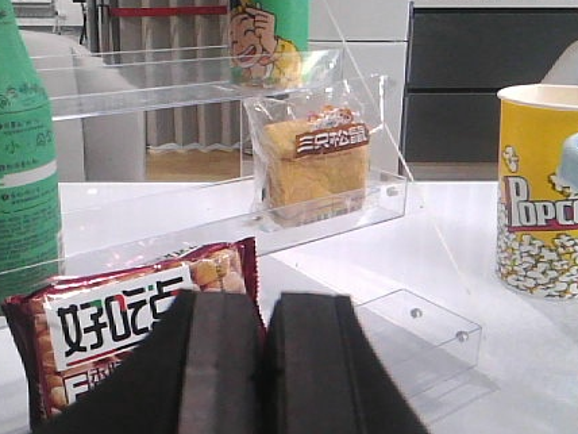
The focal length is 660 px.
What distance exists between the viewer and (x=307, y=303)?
0.110m

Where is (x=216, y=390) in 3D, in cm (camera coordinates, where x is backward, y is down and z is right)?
(-8.6, 2.2, -0.9)

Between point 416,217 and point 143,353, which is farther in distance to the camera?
point 416,217

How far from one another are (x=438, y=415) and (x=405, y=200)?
162mm

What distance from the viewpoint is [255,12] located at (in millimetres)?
500

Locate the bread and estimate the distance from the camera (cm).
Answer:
(313, 158), 47.0 cm

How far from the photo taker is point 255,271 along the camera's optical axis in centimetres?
40.1

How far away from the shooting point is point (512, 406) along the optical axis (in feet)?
1.518

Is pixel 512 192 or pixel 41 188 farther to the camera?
pixel 512 192

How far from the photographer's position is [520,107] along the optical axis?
1.858 feet

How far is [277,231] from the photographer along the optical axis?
1.495 ft

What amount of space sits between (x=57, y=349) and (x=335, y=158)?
0.784ft

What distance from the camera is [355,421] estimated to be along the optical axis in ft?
0.265

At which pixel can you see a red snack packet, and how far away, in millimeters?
[122,327], 341 millimeters

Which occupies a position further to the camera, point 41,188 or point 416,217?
point 416,217

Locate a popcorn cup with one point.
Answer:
[561,192]

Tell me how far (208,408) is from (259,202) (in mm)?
411

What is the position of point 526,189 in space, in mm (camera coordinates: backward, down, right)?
(-587, -24, 206)

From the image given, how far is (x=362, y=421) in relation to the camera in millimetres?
81

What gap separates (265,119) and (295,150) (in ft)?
0.116
